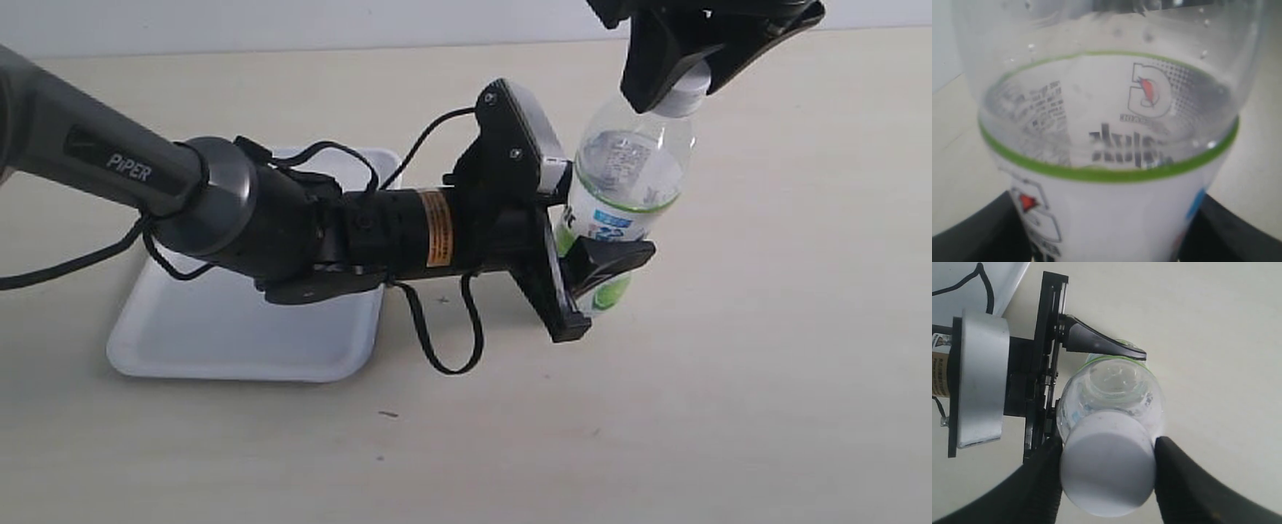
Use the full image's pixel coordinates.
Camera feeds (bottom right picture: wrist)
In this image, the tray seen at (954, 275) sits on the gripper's left.
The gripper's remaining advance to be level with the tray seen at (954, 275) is 277 mm.
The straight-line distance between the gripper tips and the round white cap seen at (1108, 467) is 17 mm.
